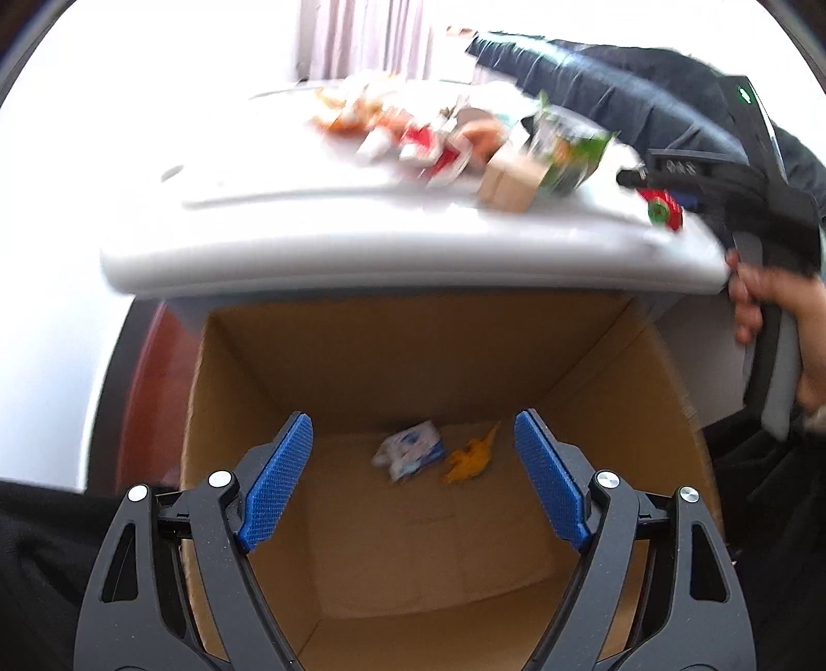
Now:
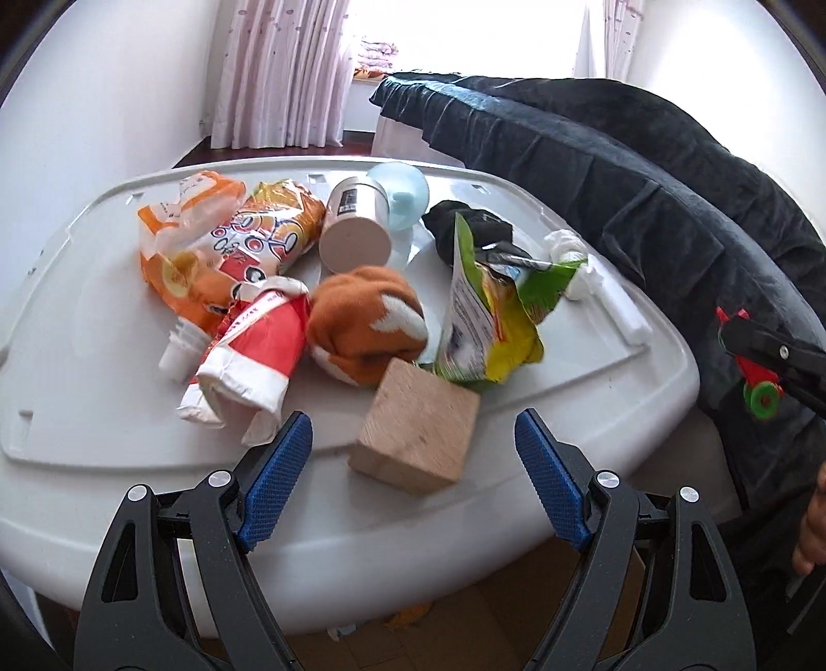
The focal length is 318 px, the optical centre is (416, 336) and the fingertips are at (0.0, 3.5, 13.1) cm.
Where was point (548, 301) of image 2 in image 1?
[592, 156]
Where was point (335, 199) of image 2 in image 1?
[460, 101]
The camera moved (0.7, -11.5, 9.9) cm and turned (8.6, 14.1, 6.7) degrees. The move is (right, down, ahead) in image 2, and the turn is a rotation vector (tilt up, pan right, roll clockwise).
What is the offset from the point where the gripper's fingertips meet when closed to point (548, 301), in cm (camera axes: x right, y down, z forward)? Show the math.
Same point in image 1: (592, 156)
Lens distortion: too large to triangulate
Estimated depth ≈ 16.1 cm
Right of the camera ≈ 7.2 cm
Down from the camera ≈ -1.9 cm
Offset = (right, down, depth) − fingertips = (7.2, -1.9, 16.1) − (0.0, 3.5, 13.1) = (7.2, -5.4, 3.0) cm
Between the fingers? no
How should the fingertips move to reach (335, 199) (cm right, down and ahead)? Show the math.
Same point in image 1: (460, 101)
Lens distortion: too large to triangulate
Estimated depth ≈ 20.3 cm
Right of the camera ≈ -5.6 cm
Down from the camera ≈ -9.6 cm
Offset = (right, down, depth) − fingertips = (-5.6, -9.6, 20.3) − (0.0, 3.5, 13.1) = (-5.6, -13.1, 7.2) cm
Between the fingers? no
